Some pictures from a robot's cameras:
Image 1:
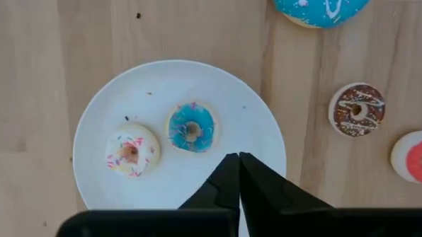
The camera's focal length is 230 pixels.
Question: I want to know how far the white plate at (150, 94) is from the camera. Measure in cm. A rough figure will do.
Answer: The camera sees the white plate at (150, 94) at a depth of 22cm.

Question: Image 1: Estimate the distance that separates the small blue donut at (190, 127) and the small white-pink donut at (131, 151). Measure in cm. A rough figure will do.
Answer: Measured in 3D, the distance from the small blue donut at (190, 127) to the small white-pink donut at (131, 151) is 6cm.

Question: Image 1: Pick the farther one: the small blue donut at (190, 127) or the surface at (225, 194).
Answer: In terms of distance to the camera, between the small blue donut at (190, 127) and the surface at (225, 194) the larger belongs to the small blue donut at (190, 127).

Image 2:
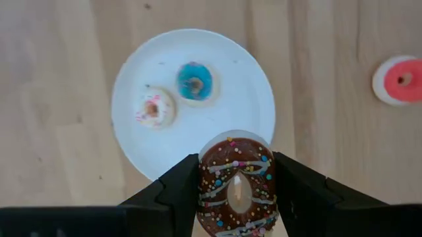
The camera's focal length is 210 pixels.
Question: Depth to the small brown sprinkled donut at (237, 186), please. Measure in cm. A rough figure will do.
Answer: Looking through the camera, the small brown sprinkled donut at (237, 186) is about 9cm away.

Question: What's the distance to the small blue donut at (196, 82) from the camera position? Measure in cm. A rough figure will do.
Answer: The depth of the small blue donut at (196, 82) is 24cm.

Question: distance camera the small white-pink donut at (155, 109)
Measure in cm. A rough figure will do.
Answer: The small white-pink donut at (155, 109) is at a depth of 26cm.

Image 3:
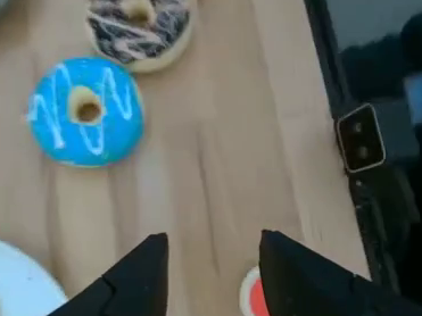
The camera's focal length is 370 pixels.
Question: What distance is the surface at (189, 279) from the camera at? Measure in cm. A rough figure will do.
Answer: The z-distance from the camera to the surface at (189, 279) is 26cm.

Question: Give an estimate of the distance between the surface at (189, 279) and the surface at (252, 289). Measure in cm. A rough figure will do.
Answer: Between the surface at (189, 279) and the surface at (252, 289), the distance is 5cm.

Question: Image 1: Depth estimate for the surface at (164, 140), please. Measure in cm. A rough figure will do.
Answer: The photo places the surface at (164, 140) at a depth of 23cm.

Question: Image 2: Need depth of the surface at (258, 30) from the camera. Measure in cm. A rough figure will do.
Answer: The depth of the surface at (258, 30) is 24cm.

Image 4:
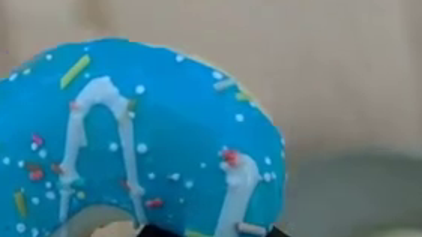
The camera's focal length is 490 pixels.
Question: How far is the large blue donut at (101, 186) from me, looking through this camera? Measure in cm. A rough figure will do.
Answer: The depth at the large blue donut at (101, 186) is 8cm.

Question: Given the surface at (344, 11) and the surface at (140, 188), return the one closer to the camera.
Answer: Between the surface at (344, 11) and the surface at (140, 188), the one closer to the camera is the surface at (140, 188).

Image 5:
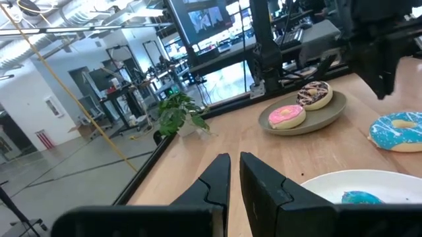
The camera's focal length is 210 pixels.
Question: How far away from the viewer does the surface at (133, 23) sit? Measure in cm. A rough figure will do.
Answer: From the look of it, the surface at (133, 23) is 450cm from the camera.

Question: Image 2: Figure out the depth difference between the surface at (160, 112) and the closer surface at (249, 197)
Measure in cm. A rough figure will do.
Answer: The additional distance from the camera to the surface at (160, 112), beyond the surface at (249, 197), is 17cm.

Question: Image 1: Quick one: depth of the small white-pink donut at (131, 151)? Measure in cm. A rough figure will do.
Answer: In camera coordinates, the small white-pink donut at (131, 151) has a depth of 22cm.

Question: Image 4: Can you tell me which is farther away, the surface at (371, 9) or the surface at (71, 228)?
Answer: Measured from the camera, the farther of the surface at (371, 9) and the surface at (71, 228) is the surface at (371, 9).

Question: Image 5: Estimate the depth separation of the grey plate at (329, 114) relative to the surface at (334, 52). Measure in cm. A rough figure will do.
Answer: With the surface at (334, 52) set to zero depth, the grey plate at (329, 114) sits at 15cm.

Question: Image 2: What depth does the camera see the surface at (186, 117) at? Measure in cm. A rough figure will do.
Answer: The photo places the surface at (186, 117) at a depth of 27cm.

